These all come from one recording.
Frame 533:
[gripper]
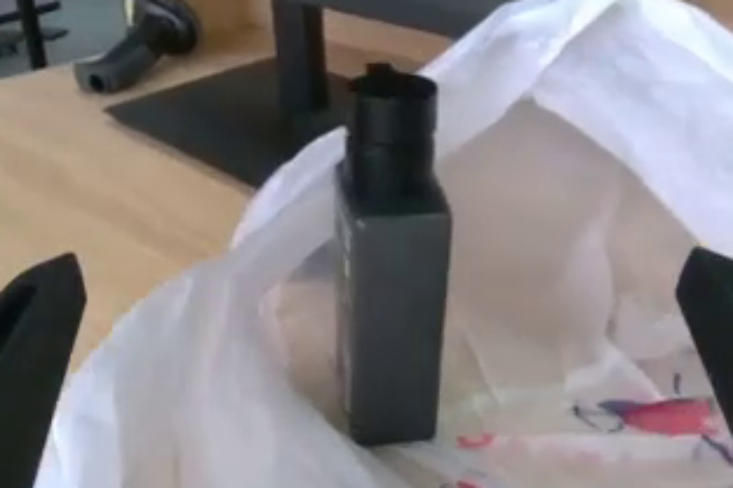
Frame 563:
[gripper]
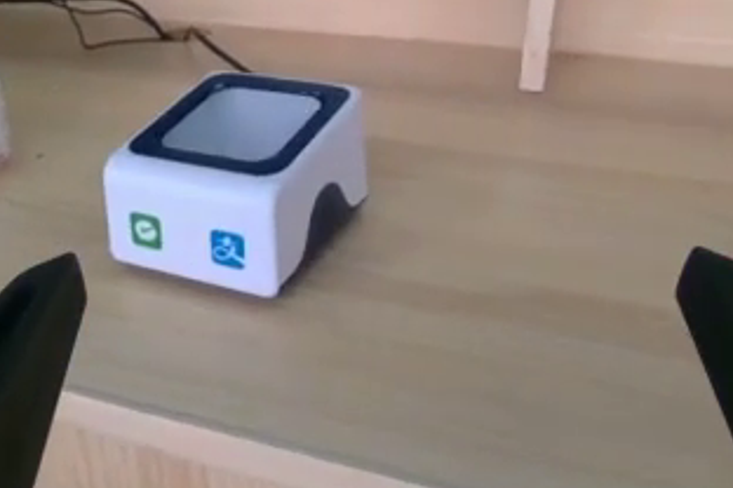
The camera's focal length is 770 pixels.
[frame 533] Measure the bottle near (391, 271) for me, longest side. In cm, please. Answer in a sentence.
Tip to tip, the bottle near (391, 271) measures about 14.1 cm.
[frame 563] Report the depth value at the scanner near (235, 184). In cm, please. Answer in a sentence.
The scanner near (235, 184) sits 33.7 cm from the camera.
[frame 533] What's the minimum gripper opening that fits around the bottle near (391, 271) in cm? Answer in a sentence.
To grasp the bottle near (391, 271), the gripper must open about 3.6 cm.
